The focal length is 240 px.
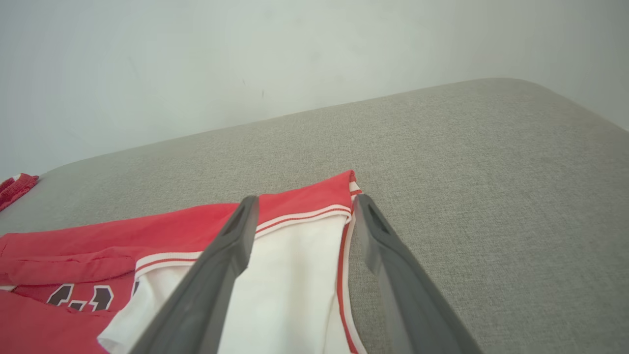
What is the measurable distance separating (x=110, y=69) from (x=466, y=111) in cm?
73.5

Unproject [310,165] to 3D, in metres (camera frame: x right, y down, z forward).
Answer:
(-0.005, -0.033, 0.275)

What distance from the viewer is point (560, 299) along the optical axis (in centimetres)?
13.5

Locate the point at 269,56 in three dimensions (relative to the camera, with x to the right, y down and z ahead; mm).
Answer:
(-97, -295, 509)

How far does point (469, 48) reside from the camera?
0.478 m

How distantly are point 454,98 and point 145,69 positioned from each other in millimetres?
639

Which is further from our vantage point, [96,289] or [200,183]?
[200,183]

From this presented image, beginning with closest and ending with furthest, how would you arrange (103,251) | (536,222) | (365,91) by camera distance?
(536,222)
(103,251)
(365,91)

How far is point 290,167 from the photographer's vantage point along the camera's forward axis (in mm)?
280

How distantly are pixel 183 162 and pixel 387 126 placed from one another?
0.295 meters

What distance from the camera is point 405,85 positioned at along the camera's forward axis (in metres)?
0.531

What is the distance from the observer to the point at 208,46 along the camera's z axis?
1.649ft

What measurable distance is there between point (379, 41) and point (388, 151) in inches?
13.51

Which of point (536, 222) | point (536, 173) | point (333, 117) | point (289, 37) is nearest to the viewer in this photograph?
point (536, 222)

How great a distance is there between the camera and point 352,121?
343mm

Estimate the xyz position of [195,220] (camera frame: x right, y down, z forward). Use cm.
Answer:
(-12.0, 2.6, 24.0)

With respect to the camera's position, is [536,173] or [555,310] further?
[536,173]

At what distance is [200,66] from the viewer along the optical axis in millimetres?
528

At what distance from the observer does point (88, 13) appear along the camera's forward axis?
18.41 inches

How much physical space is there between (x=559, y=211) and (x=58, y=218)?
1.826 feet

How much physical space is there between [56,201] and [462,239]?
0.542 m

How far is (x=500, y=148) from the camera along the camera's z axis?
0.235 m
